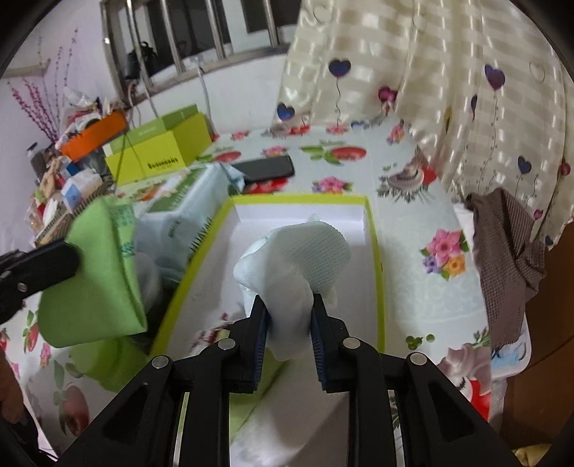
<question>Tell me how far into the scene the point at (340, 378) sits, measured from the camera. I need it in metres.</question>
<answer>0.063 m</answer>
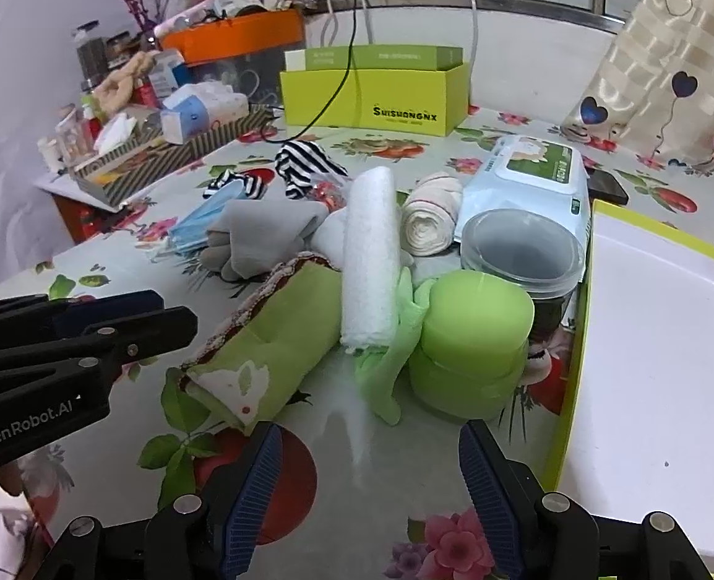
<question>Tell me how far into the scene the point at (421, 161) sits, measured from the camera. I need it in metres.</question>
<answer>0.421 m</answer>
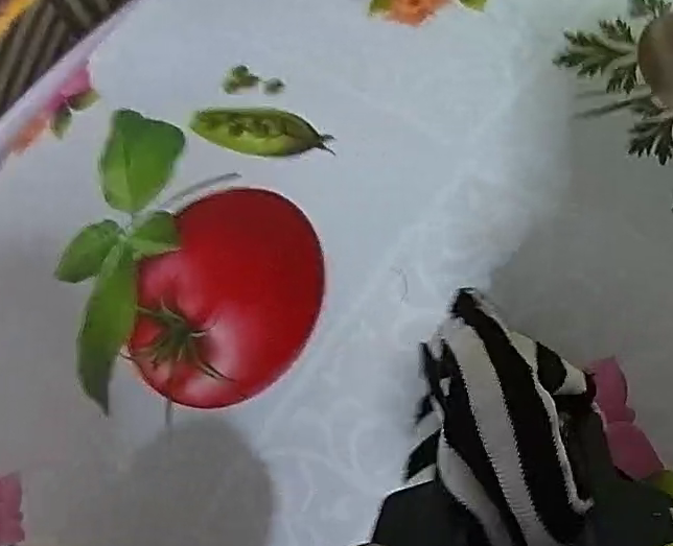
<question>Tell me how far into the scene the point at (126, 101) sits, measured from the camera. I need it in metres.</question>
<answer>0.236 m</answer>
